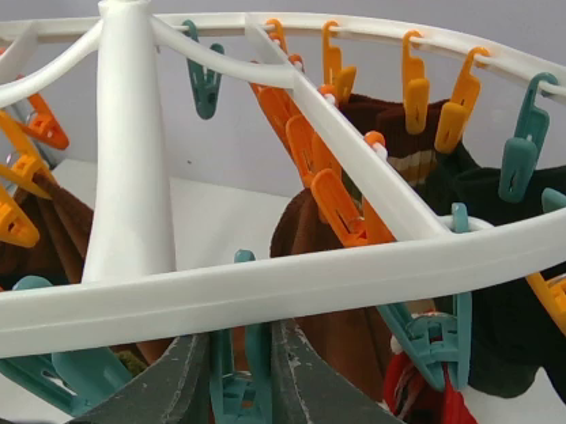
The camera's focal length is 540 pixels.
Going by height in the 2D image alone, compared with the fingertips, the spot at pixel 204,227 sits higher.
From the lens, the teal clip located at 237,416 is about 6.0 in away.
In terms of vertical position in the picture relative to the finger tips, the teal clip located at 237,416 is further down.
